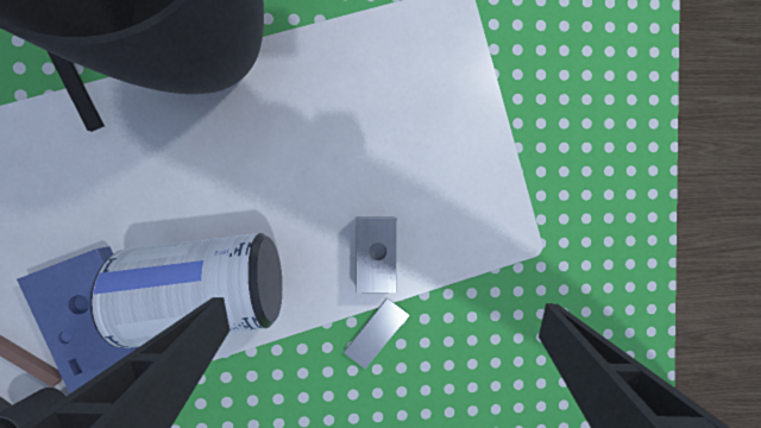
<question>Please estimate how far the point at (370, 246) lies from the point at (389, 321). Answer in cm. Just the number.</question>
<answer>7.4</answer>
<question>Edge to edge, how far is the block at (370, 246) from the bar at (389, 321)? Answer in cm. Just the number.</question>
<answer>1.1</answer>
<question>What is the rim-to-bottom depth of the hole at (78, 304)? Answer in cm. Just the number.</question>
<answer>0.6</answer>
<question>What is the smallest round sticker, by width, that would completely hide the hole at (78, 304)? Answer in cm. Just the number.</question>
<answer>1.6</answer>
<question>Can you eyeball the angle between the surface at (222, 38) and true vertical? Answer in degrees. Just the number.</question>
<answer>4</answer>
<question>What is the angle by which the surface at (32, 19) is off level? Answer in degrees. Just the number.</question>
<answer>86</answer>
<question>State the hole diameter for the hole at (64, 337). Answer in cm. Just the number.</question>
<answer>1.1</answer>
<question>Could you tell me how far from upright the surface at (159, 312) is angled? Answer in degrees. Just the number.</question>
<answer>81</answer>
